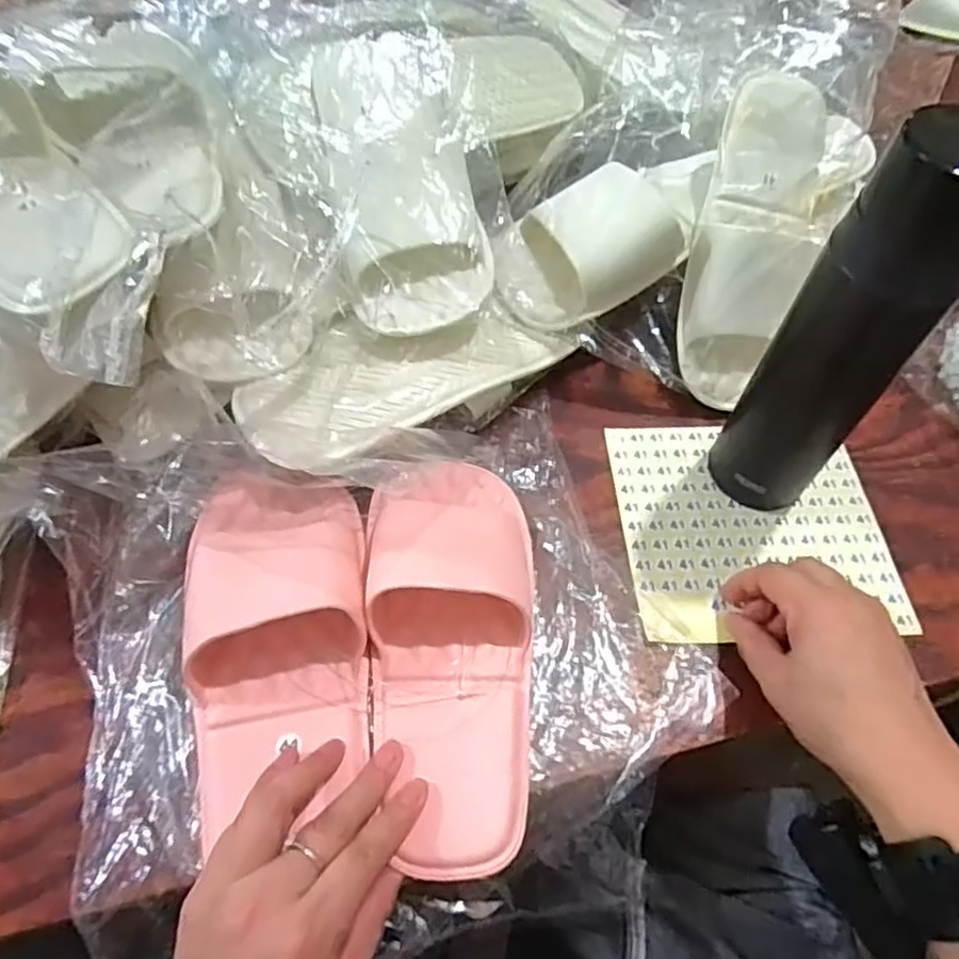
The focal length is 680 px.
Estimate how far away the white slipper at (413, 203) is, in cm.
45.7
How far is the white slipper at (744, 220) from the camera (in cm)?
47.7
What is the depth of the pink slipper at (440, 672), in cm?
37.2
